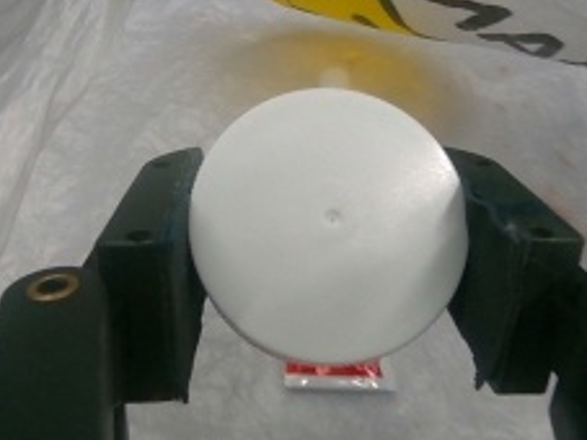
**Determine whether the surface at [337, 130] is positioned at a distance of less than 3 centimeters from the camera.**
No

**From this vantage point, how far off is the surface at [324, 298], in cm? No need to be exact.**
7

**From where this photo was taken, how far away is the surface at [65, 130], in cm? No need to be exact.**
22

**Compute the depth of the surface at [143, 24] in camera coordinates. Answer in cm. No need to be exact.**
26

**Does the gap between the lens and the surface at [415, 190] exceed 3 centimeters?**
Yes

